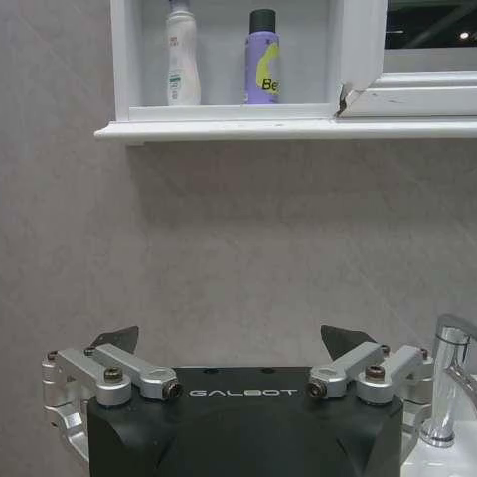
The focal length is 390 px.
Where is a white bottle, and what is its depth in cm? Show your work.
Location: (180, 54)
Opposite edges: (168, 53), (196, 52)
Size in the image = sqrt((196 - 168)^2 + (53 - 52)^2) = 28 px
Actual size ≈ 3.7 cm
Depth = focal length * actual size / size in the image = 390 * 3.7 / 28 = 51.5 cm
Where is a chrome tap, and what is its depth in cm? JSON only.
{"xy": [457, 383], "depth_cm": 51.3}
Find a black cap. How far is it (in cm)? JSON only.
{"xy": [262, 21], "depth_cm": 49.6}
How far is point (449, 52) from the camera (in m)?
0.524
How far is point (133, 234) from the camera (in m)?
0.637
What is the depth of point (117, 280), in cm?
65.5
